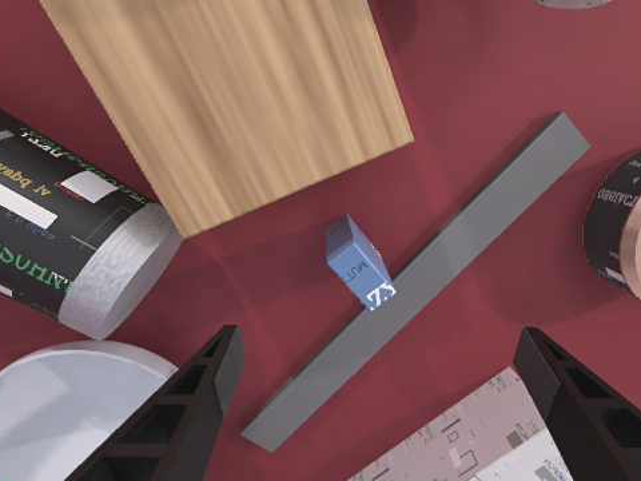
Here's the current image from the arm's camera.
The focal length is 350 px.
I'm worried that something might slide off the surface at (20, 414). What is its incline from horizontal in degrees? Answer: 46°
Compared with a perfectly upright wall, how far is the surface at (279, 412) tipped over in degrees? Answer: 90°
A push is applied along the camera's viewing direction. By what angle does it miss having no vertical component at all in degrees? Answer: 72°
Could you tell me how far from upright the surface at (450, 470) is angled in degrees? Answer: 0°
